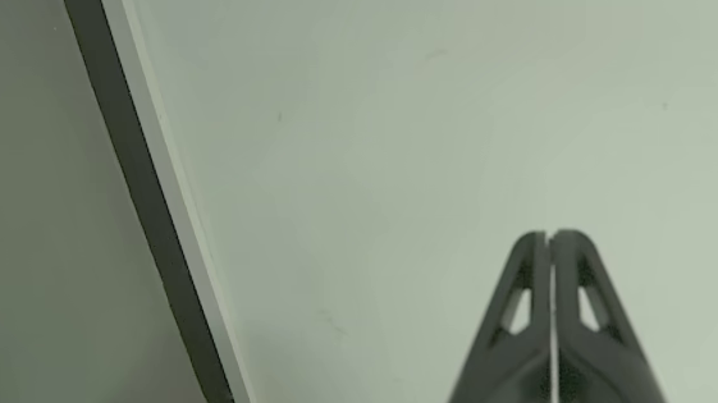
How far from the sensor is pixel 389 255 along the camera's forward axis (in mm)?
780

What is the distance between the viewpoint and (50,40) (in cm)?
71.7

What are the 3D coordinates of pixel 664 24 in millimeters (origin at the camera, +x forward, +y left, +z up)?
(556, -291, 174)

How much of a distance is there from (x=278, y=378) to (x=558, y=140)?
53.2 centimetres

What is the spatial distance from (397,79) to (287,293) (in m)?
0.333

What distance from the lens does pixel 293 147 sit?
741 millimetres

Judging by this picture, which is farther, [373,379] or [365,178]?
[373,379]

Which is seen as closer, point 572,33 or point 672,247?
point 572,33

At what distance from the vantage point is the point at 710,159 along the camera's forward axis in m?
0.603

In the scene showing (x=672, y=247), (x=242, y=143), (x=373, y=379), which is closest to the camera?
(x=672, y=247)

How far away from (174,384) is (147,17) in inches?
19.15

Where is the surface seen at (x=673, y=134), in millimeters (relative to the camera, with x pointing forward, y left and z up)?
(604, -327, 72)

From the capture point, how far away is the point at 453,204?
719 mm

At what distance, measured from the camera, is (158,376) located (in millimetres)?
895

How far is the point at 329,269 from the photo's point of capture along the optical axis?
81.5 centimetres

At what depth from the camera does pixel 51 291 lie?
730 millimetres

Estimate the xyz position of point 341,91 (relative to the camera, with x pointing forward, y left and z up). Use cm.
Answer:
(69.0, 1.6, 11.7)

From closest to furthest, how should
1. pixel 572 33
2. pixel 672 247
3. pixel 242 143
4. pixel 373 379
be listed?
1. pixel 572 33
2. pixel 672 247
3. pixel 242 143
4. pixel 373 379

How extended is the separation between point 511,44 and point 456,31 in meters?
0.056

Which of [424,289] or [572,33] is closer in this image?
[572,33]

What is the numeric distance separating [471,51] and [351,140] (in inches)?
6.68

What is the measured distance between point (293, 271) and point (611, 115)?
0.437m

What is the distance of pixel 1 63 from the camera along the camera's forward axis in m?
0.665
